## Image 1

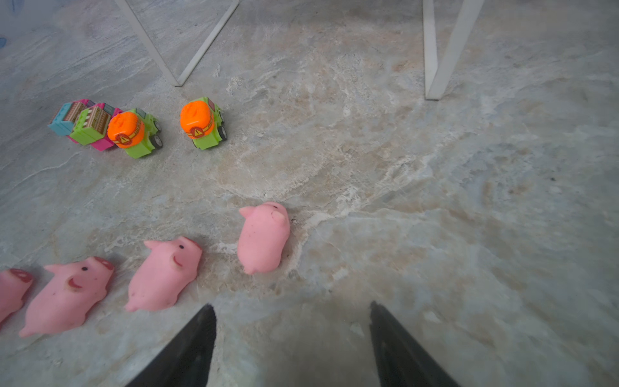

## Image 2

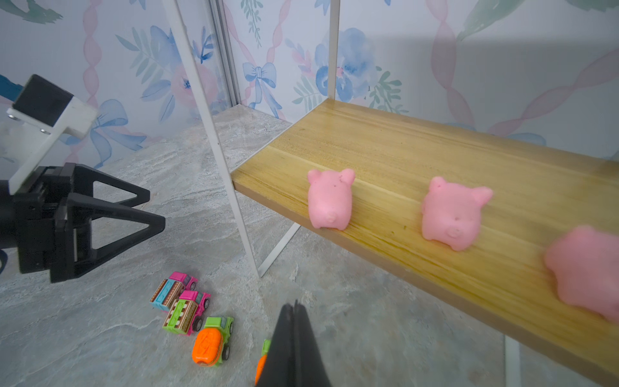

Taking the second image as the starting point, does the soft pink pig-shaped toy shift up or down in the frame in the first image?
Down.
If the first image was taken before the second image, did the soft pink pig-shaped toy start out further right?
No.
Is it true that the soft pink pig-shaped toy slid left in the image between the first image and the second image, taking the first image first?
No.
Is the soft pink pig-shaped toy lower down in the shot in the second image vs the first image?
No.
